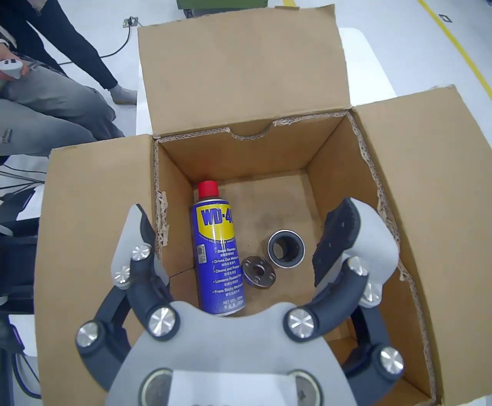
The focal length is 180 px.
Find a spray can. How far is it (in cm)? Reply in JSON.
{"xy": [216, 250], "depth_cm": 25.4}
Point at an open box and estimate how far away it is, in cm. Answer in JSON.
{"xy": [246, 70], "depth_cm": 19.9}
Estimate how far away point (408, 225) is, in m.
0.161
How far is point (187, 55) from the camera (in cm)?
19.6
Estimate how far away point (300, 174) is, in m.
0.347
